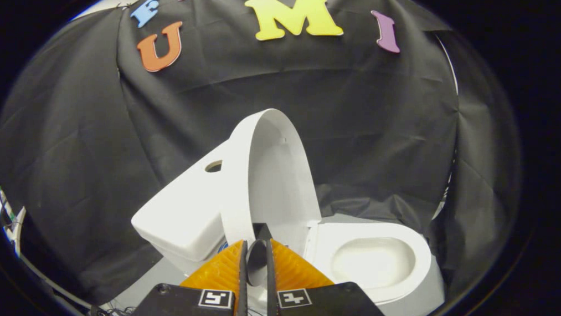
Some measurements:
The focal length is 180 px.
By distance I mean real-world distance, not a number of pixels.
What is the distance between the spot at pixel (297, 44) and the spot at pixel (335, 53), measured point to point? Spell it out. Answer: eighteen centimetres
how far apart the spot at pixel (262, 95) and the tank at (182, 213)
Spell it out. Answer: seventy-seven centimetres
